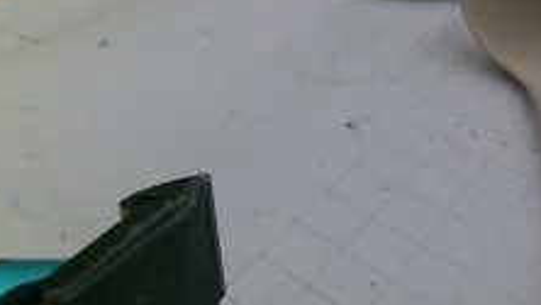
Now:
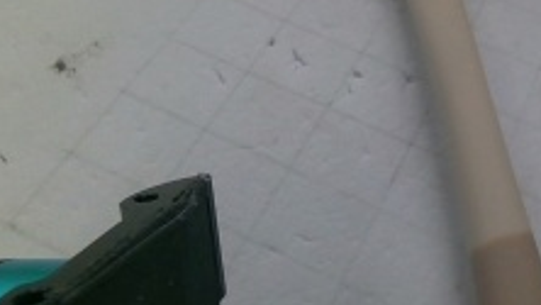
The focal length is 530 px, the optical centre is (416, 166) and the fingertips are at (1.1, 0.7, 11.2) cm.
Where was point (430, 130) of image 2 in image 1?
out of view
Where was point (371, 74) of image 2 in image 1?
[514, 145]
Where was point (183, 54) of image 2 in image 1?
[411, 126]
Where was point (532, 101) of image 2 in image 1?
out of view
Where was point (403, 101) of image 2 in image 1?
[532, 160]
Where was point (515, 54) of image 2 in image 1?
out of view
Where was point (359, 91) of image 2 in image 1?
[507, 152]
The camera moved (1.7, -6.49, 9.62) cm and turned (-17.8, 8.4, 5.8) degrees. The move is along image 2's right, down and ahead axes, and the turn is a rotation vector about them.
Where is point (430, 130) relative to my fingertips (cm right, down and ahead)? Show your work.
Same point in image 1: out of view, so can't triangulate
Depth ≈ 13.7 cm
Right of the camera = (x - centre x) × depth / focal length = (430 - 416) × 13.7 / 530 = 0.4 cm
Down from the camera = (y - centre y) × depth / focal length = (130 - 166) × 13.7 / 530 = -0.9 cm
Offset = (right, down, depth) - fingertips = (0.4, -0.9, 13.7) - (1.1, 0.7, 11.2) = (-0.7, -1.6, 2.5) cm
Between the fingers? no
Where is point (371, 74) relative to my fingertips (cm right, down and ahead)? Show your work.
Same point in image 1: (514, 145)
Lens distortion: small
Corrected for the turn = (514, 145) rotated by (17.8, -8.4, -5.8) degrees = (427, -32)
Disparity in y = -32 - 74 = -106 px
Pixels from centre = -32 - 166 = -198 px
Depth = (focal length × move down - pixels from centre × move ahead) / disparity = (530 × (-6.49) - (-198) × 9.62) / (-106) = (-3439.7 - (-1904.76)) / (-106) = -1534.94 / (-106) = 14.5 cm
Right of the camera = (x - centre x) × depth / focal length = (371 - 416) × 14.5 / 530 = -1.2 cm
Down from the camera = (y - centre y) × depth / focal length = (74 - 166) × 14.5 / 530 = -2.5 cm
Offset = (right, down, depth) - fingertips = (-1.2, -2.5, 14.5) - (1.1, 0.7, 11.2) = (-2.3, -3.2, 3.3) cm
Between the fingers? no
